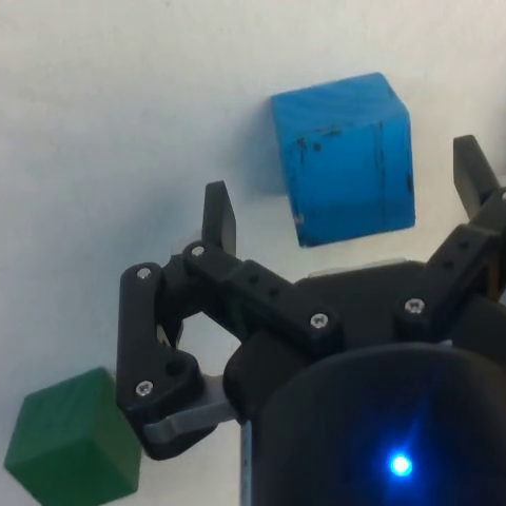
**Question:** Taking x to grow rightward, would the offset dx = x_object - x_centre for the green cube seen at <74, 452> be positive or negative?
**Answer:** negative

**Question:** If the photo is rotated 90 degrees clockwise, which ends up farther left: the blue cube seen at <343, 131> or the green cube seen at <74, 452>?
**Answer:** the green cube

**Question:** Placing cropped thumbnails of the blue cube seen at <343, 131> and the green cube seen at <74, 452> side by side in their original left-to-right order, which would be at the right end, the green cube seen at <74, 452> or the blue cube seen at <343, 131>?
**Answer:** the blue cube

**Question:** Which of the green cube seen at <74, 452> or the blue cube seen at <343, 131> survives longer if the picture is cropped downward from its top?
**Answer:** the green cube

